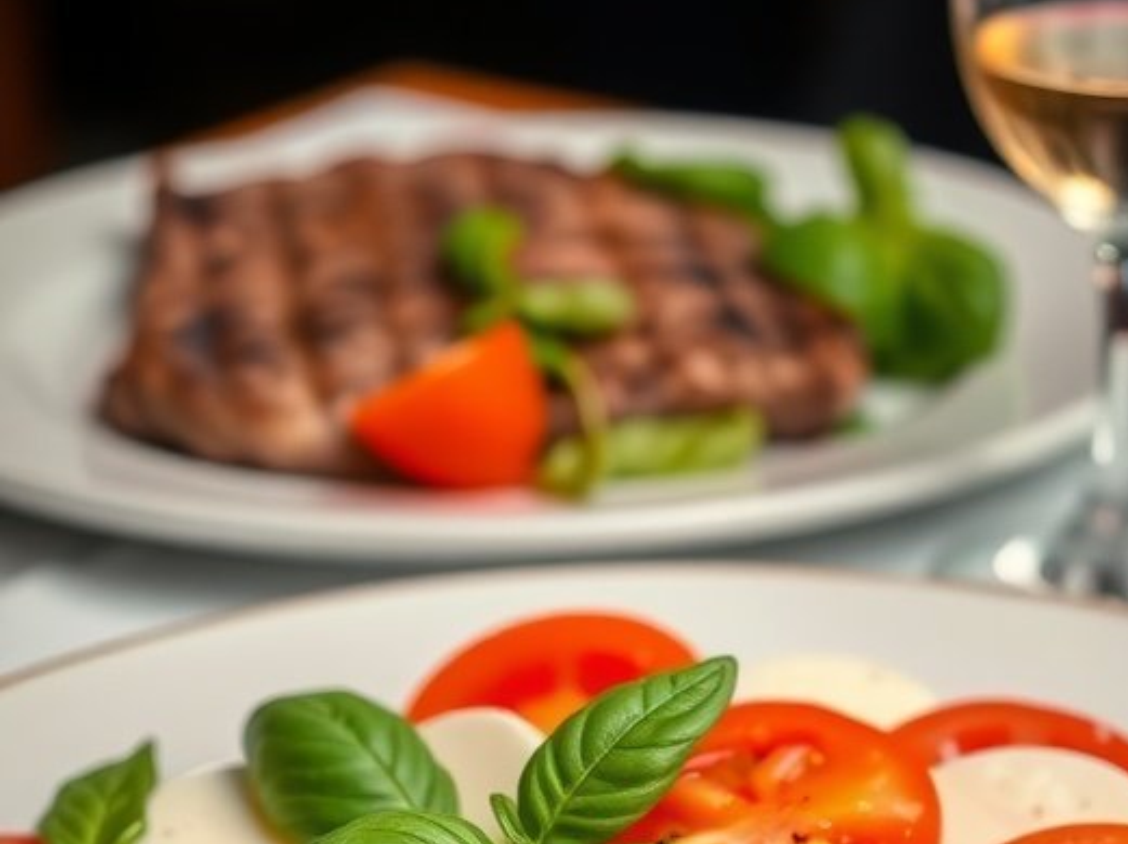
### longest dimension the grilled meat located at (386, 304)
20 centimeters

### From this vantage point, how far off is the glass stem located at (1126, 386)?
98 centimeters

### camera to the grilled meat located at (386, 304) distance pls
109 centimeters

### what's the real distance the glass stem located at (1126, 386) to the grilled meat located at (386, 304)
22 centimeters

